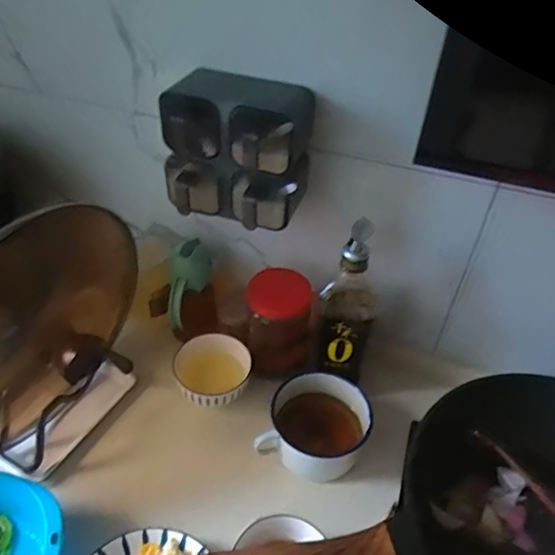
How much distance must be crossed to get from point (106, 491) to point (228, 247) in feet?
1.310

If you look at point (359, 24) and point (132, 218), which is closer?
point (132, 218)

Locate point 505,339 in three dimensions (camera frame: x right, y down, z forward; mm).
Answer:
(370, 100, 817)

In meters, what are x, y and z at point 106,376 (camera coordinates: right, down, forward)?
(-0.270, 0.157, 0.799)

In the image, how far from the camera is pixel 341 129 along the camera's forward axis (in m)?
1.464

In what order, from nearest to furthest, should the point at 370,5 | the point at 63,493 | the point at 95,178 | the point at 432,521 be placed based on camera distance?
the point at 432,521, the point at 63,493, the point at 95,178, the point at 370,5

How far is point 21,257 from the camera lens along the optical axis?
768 millimetres

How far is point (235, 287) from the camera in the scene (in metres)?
0.852

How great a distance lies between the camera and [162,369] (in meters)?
0.889

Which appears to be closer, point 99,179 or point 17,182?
point 17,182

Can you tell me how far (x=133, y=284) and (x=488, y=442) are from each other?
1.727ft

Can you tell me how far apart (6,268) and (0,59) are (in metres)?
0.335

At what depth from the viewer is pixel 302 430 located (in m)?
0.715

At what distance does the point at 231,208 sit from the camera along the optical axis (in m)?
0.662

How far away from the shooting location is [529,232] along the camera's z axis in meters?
0.778

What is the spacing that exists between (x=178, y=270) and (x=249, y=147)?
271 mm

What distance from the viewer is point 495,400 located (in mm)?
617

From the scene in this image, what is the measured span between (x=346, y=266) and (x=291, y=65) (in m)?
0.841

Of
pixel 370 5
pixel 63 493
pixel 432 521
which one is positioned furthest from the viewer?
pixel 370 5

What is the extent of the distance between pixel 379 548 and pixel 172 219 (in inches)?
23.80

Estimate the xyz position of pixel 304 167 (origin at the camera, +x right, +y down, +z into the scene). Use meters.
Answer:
(0.035, -0.143, 0.657)

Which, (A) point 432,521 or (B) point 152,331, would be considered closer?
(A) point 432,521

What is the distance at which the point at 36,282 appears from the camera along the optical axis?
2.685 ft
